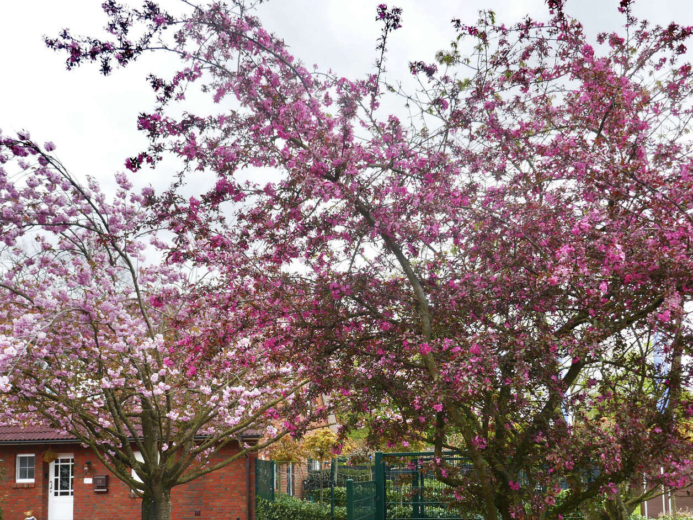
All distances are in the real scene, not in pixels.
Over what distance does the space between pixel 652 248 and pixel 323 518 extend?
39.0 feet

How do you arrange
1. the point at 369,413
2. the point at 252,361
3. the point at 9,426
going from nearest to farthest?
the point at 369,413, the point at 252,361, the point at 9,426

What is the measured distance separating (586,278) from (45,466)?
20294mm

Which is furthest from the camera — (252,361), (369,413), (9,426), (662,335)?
(9,426)

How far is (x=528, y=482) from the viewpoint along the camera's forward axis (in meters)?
7.08

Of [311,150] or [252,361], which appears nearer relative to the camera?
[311,150]

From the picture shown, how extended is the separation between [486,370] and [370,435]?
85.8 inches

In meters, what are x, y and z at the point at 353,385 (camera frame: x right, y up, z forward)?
(0.07, -1.25, 6.66)

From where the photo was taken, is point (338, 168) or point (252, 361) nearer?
point (338, 168)

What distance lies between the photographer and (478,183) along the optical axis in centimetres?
694

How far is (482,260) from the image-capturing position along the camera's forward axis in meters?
6.69

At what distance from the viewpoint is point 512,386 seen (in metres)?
6.14

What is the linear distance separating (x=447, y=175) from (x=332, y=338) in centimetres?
200

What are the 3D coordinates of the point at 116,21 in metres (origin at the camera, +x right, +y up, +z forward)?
(-1.97, 2.04, 5.79)

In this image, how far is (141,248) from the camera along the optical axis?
11054 mm

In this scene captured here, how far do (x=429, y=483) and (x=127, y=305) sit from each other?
18.6ft

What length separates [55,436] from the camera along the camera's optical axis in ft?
66.6

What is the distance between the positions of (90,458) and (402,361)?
17225mm

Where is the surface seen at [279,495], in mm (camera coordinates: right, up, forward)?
(-1766, -6207, 17604)

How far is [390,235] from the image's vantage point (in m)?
6.24

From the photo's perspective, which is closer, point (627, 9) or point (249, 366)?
point (627, 9)

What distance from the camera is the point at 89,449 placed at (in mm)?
20515

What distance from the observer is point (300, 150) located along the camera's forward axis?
6.66m
